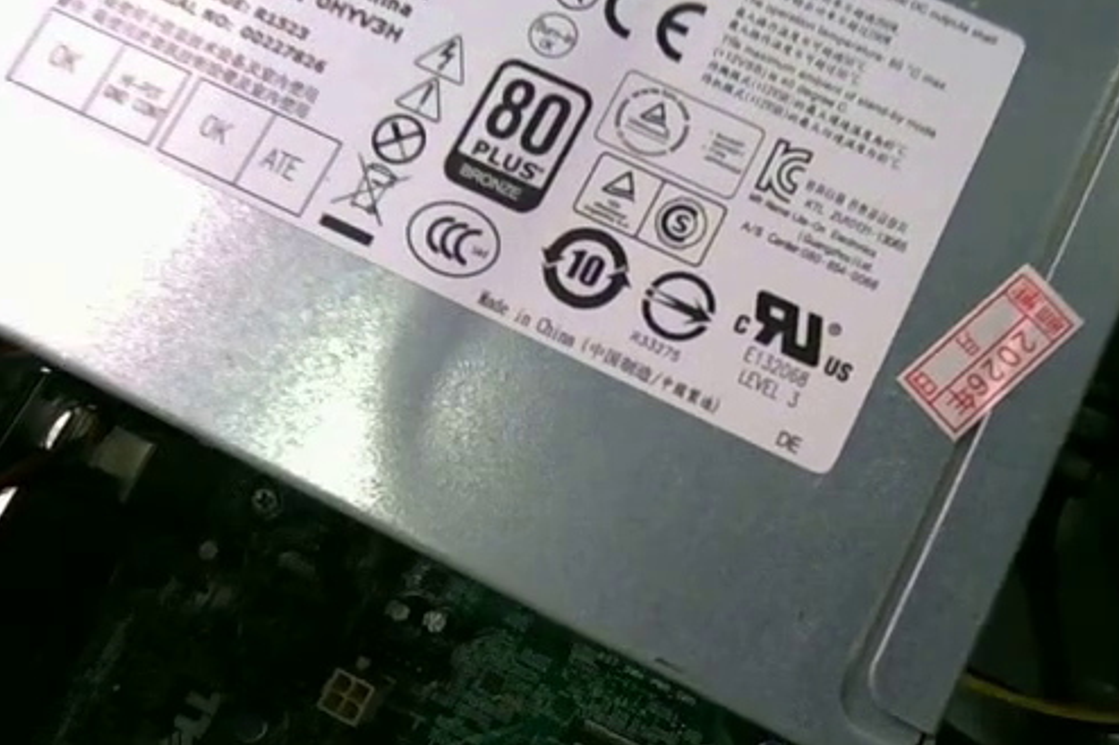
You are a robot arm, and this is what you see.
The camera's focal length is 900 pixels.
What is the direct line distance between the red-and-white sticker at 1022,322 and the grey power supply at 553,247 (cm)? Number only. 3.9
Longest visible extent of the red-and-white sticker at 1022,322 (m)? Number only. 0.015
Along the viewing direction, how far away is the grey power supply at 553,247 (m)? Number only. 0.074
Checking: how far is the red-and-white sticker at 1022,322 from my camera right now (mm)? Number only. 74
